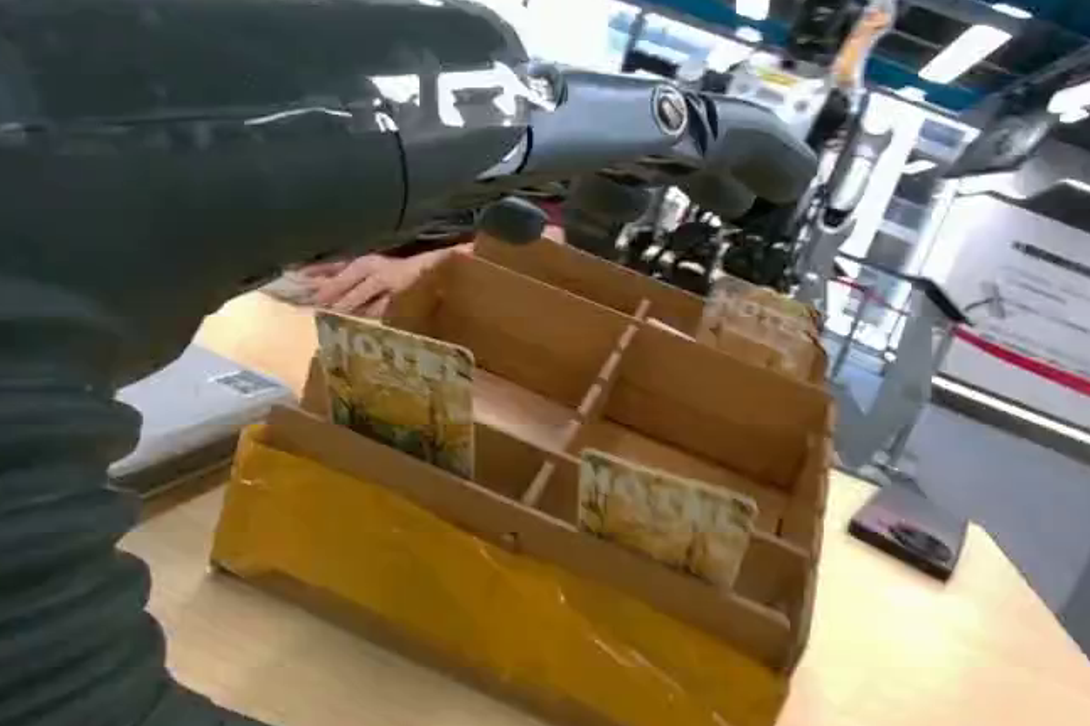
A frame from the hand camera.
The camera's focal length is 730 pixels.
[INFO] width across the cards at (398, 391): 2in
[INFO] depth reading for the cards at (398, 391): 9in
